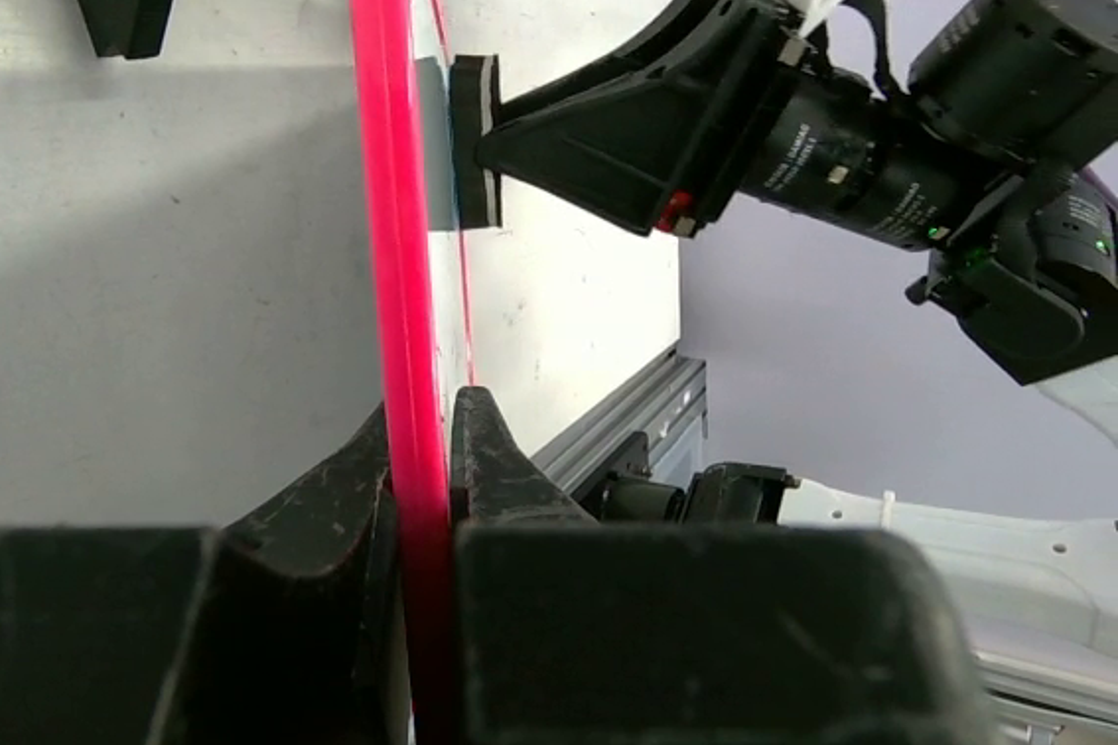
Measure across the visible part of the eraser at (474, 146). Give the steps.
True size ≈ 7.1 cm
Edge pixels: (473, 55), (476, 227)
Size in pixels = sqrt((476 - 473)^2 + (227 - 55)^2) = 172 px
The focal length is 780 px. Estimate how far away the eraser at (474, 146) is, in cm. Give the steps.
Depth = focal length * true size / size in pixels = 780 * 7.1 / 172 = 32.2 cm
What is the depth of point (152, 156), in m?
0.270
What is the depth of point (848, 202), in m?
0.323
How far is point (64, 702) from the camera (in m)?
0.029
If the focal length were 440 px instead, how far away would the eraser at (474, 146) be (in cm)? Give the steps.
Depth = focal length * true size / size in pixels = 440 * 7.1 / 172 = 18.2 cm
